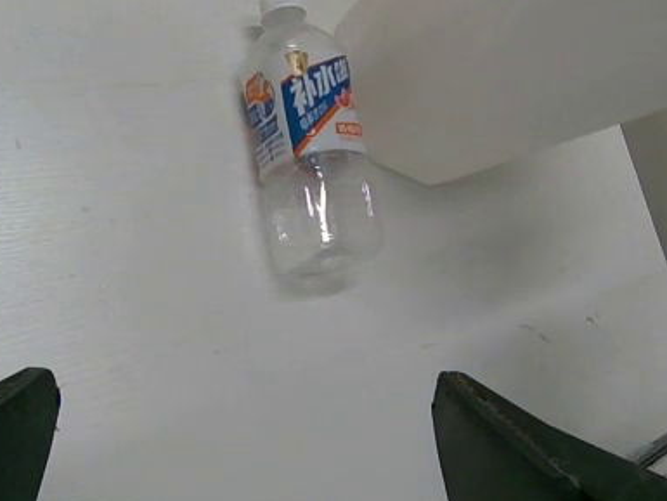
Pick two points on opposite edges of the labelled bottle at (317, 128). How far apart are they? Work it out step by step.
True size ≈ 7.4 cm
Edge pixels: (252, 140), (360, 121)
Size in the image = √((360 - 252)² + (140 - 121)²) = 110 px
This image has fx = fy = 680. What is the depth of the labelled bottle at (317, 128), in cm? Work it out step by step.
Distance from the camera = focal length · true size / size in the image = 680 · 7.4 / 110 = 45.7 cm
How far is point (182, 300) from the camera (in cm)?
43.7
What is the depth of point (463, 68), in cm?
42.0
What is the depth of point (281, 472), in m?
0.448
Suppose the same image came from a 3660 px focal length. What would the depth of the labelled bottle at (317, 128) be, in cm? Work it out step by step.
Distance from the camera = focal length · true size / size in the image = 3660 · 7.4 / 110 = 246.2 cm
